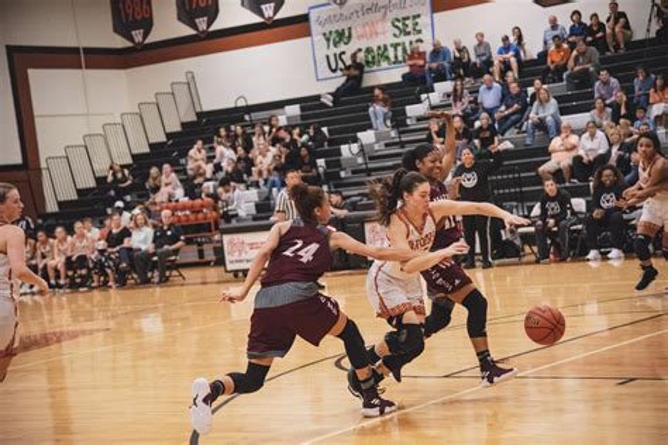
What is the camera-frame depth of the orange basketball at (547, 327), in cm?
731.6
